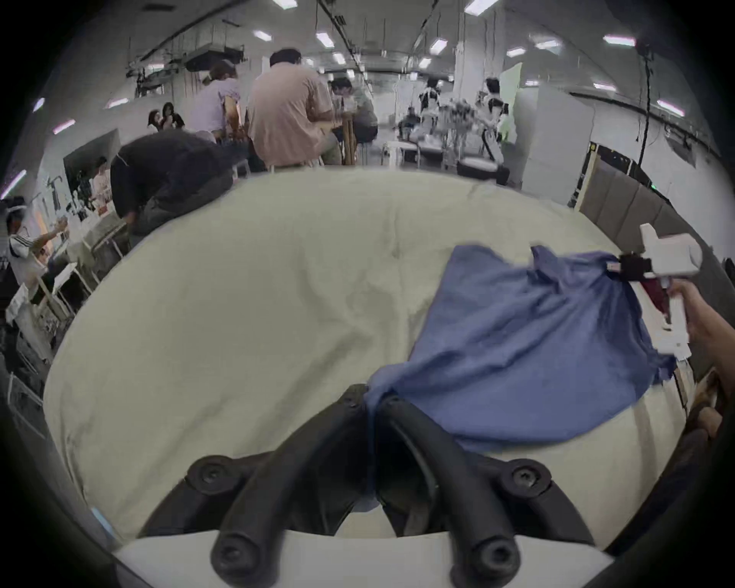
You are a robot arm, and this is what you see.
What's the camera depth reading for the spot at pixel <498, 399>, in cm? 15.4 centimetres
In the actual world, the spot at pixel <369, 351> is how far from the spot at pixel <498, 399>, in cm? 13.5 centimetres
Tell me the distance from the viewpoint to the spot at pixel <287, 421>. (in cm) 16.6 centimetres
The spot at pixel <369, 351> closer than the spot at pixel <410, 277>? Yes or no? yes
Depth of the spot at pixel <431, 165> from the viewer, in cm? 304.0 centimetres
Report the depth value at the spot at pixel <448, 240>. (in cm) 39.0 centimetres
